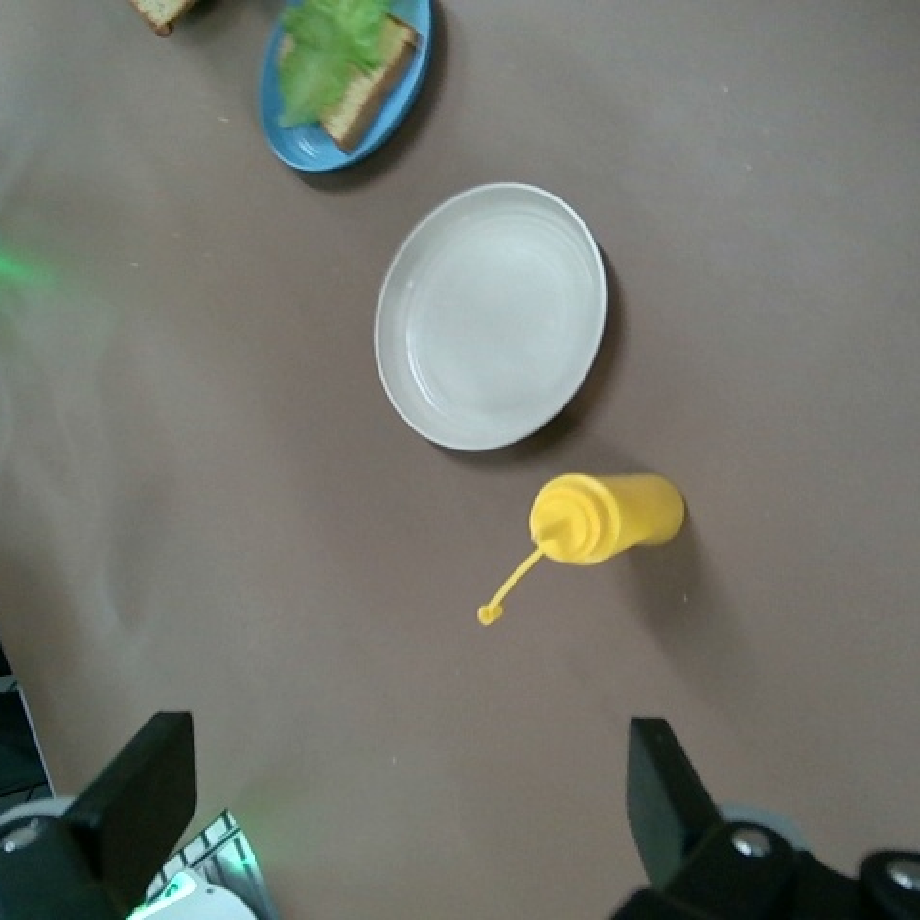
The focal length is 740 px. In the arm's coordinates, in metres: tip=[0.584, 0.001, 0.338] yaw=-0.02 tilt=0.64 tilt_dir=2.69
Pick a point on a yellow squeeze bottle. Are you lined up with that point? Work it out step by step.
Yellow squeeze bottle: at (587, 518)
Going straight down, the gripper lands at: (764, 622)
Error right in the image ~ -0.047 m
Error up in the image ~ 0.058 m
Image right, in the arm's axes = (cos(yaw), sin(yaw)) = (cos(-0.02), sin(-0.02)) = (1.000, -0.020)
Image up, in the arm's axes = (-sin(yaw), cos(yaw)) = (0.020, 1.000)
Move = error right * image right + error up * image up = -0.047 * (1.000, -0.020) + 0.058 * (0.020, 1.000) = (-0.046, 0.059) m
Target = tip + move = (0.584, 0.001) + (-0.046, 0.059) = (0.538, 0.060) m
Distance to move = sqrt((-0.046)**2 + 0.059**2) = 0.075 m
Lined up (within 0.02 m)? 0.075 >= 0.02, so no
